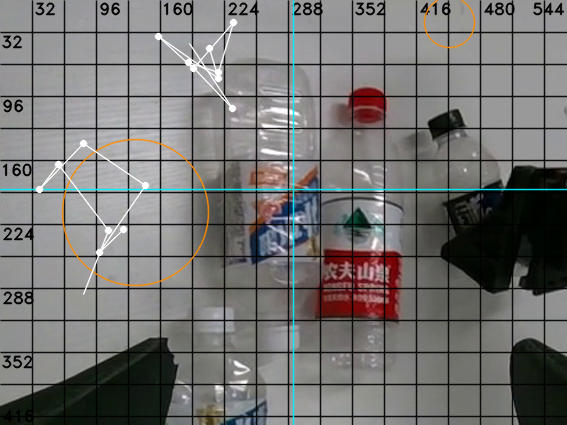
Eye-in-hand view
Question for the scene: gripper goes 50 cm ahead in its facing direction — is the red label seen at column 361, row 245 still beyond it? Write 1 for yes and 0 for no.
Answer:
0
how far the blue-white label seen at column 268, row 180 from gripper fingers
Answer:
23.7 cm
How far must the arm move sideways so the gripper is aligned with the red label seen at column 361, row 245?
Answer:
right: 0.6 cm
